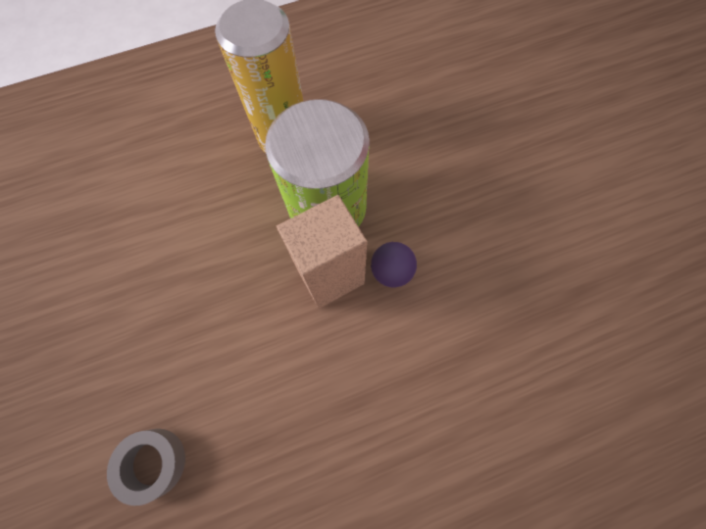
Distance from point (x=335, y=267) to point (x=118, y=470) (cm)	23
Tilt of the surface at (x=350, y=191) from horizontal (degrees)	90
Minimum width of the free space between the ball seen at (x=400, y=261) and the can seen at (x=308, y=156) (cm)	3
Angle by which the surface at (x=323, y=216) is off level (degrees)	0
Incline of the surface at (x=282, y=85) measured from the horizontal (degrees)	90
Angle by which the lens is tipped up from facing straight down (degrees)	18
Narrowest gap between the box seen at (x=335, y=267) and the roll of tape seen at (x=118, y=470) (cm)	15
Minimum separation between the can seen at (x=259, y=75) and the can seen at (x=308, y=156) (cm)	3
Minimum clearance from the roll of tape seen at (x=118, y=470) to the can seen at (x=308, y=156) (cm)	20
